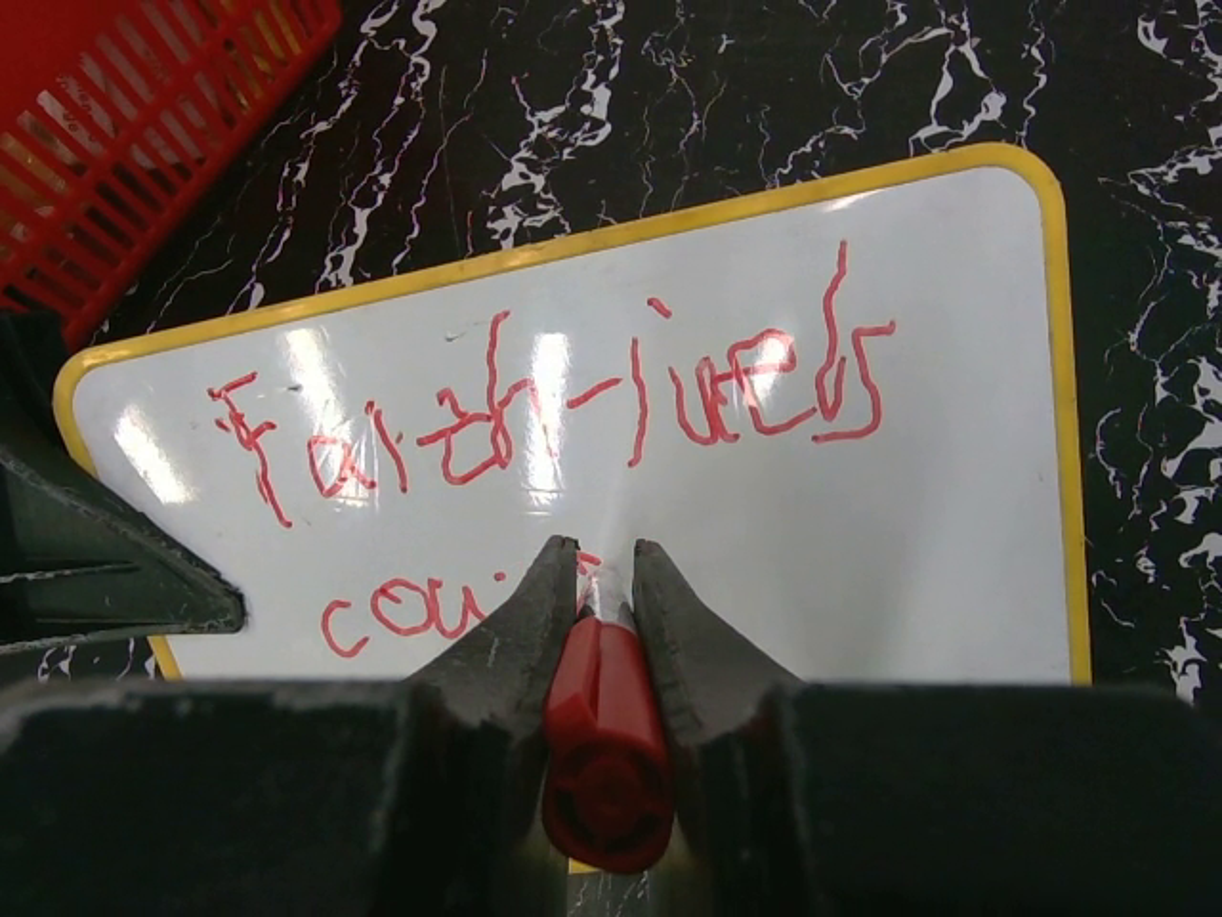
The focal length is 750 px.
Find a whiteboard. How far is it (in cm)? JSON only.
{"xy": [804, 386], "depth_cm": 21.6}
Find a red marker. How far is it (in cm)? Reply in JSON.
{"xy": [608, 793], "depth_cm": 7.4}
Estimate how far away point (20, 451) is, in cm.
21.9
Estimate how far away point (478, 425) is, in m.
0.225
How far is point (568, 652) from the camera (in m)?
0.096
